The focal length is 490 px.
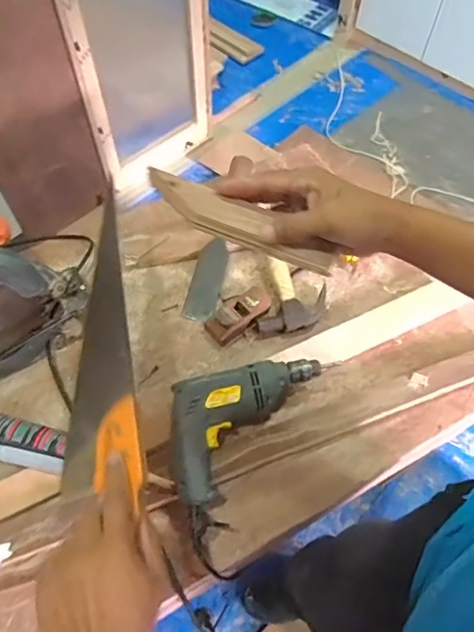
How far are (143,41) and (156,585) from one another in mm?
1940

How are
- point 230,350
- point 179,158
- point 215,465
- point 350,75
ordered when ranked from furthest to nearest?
point 350,75 → point 179,158 → point 230,350 → point 215,465

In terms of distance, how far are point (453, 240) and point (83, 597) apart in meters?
0.415

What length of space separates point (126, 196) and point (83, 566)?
167.9cm

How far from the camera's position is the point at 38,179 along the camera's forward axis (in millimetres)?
1631

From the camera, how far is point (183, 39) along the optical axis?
1.874 m

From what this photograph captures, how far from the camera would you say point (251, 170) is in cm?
92.1

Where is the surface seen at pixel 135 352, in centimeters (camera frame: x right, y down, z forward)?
(-16.0, 5.8, 76.2)

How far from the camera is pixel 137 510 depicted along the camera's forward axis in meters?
0.431

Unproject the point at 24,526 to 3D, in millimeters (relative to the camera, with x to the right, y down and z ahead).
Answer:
(-266, 265, 609)

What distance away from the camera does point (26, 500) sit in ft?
2.071

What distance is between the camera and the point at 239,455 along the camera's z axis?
25.75 inches

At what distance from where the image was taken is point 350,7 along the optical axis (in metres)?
2.458

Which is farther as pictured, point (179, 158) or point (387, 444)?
point (179, 158)

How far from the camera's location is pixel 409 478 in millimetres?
1406

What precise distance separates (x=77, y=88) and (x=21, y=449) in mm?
1272

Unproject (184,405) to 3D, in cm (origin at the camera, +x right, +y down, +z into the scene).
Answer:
(-7.1, 12.0, 65.0)

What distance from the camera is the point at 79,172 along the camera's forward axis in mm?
1696

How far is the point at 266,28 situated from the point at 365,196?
2.563 meters

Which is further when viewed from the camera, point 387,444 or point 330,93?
point 330,93

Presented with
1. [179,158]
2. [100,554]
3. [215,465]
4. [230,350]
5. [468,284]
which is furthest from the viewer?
[179,158]

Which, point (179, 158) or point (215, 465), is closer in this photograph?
point (215, 465)

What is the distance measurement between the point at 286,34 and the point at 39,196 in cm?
165.7
